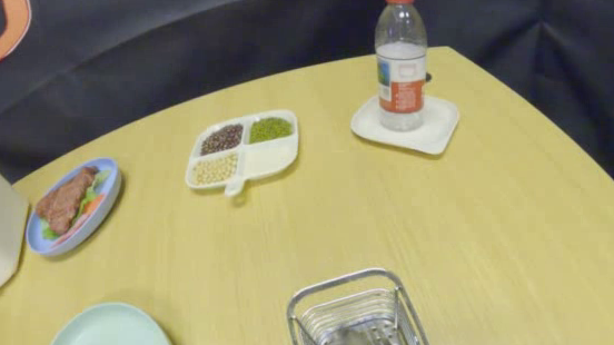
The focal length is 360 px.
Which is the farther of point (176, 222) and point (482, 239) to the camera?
point (176, 222)

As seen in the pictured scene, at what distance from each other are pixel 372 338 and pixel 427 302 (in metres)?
0.067

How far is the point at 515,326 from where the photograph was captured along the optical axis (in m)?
0.243

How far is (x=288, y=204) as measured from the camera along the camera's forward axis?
16.76 inches

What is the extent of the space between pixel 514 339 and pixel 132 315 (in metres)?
0.370

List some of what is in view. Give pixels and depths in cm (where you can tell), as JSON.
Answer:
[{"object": "divided tray", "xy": [244, 150], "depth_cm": 50.5}, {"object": "water bottle", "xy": [400, 58]}, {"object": "wire cutlery holder", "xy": [362, 337]}, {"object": "counter", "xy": [505, 227], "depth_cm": 33.1}]

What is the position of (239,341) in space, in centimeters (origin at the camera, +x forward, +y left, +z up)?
(29.3, 6.8, -17.3)

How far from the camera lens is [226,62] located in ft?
2.639

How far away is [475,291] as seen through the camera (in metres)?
0.282

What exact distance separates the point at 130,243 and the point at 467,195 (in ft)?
1.410

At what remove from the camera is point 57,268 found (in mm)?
428

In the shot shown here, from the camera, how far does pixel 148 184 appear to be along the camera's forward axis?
0.531m

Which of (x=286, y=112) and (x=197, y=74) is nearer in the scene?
(x=286, y=112)

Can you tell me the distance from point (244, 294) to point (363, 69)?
0.554m

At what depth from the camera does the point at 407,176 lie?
0.420 metres

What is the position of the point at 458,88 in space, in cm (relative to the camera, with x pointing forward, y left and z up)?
(57.3, -25.1, 18.1)

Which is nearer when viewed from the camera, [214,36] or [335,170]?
[335,170]

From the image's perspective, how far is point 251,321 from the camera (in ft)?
1.012
